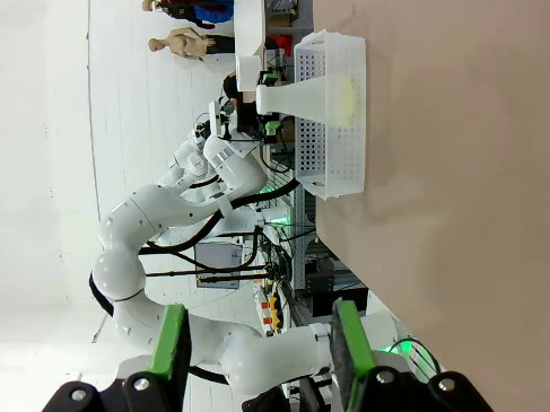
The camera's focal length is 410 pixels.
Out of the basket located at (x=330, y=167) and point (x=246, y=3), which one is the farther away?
point (x=246, y=3)
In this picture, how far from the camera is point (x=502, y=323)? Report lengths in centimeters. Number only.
36.0
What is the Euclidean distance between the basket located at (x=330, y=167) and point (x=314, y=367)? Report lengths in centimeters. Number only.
43.3
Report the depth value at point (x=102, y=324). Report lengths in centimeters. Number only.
412.5
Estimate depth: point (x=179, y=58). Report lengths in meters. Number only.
4.029
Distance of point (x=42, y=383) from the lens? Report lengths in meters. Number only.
3.057
